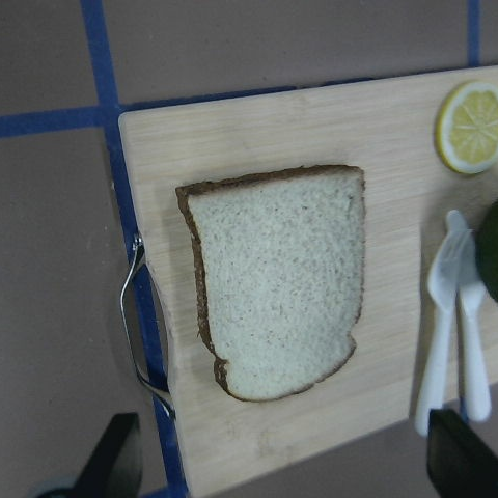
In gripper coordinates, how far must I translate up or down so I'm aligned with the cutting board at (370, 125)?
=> Up 4.6 inches
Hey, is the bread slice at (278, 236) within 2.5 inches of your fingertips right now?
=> No
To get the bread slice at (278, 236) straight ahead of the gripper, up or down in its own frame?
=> Up
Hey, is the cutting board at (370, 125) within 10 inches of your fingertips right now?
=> Yes
